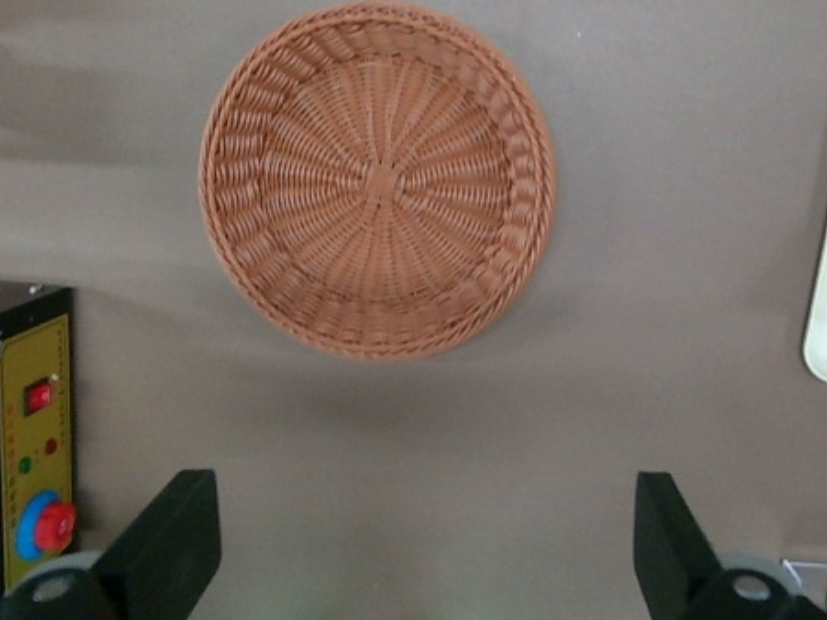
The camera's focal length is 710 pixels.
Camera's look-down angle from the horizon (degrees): 74°
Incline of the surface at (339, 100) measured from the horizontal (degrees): 2°
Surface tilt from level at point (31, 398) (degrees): 90°
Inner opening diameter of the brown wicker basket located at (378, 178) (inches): 10.9 inches
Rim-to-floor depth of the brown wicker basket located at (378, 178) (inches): 1.8 inches
